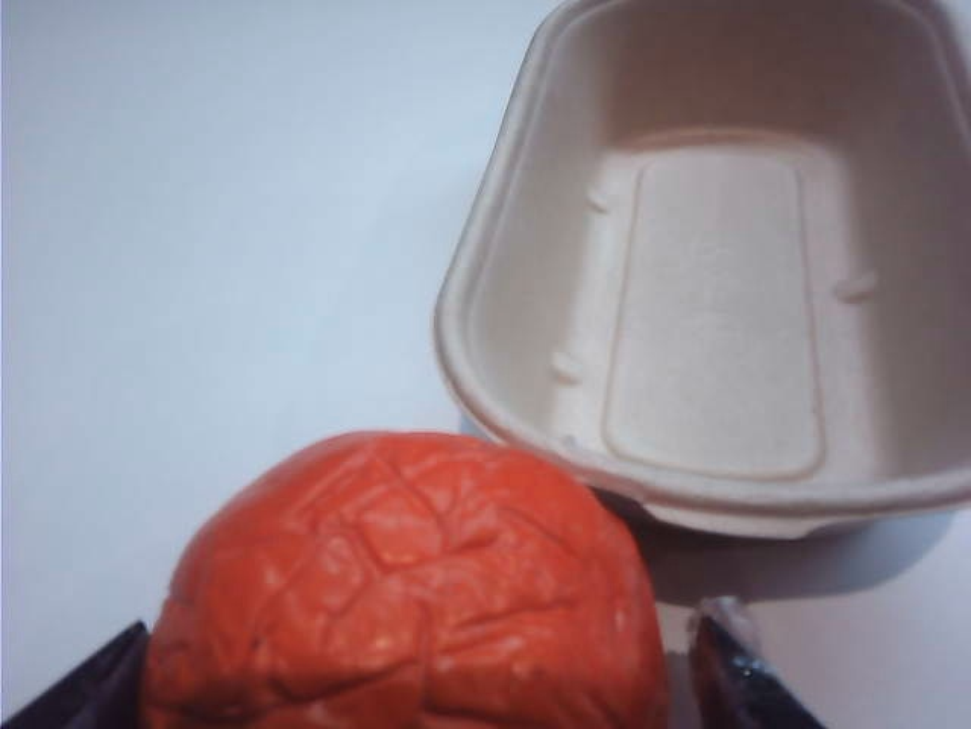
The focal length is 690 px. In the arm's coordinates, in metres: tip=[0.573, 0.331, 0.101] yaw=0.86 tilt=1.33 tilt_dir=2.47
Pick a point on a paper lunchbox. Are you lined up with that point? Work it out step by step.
Paper lunchbox: pixel (727, 275)
Spot straight below the gripper: (429, 630)
Error right in the picture ≈ 0.067 m
Error up in the picture ≈ 0.116 m
Picture right, in the arm's axes = (cos(yaw), sin(yaw)) = (cos(0.86), sin(0.86)) = (0.652, 0.758)
Picture up, in the arm's axes = (-sin(yaw), cos(yaw)) = (-0.758, 0.652)
Move = error right × picture right + error up × picture up = 0.067 × (0.652, 0.758) + 0.116 × (-0.758, 0.652) = (-0.044, 0.126) m
Target = tip + move = (0.573, 0.331) + (-0.044, 0.126) = (0.529, 0.457) m
Length of the move = √((-0.044)² + 0.126²) = 0.133 m
Lined up (within 0.02 m)? 0.133 ≥ 0.02, so no
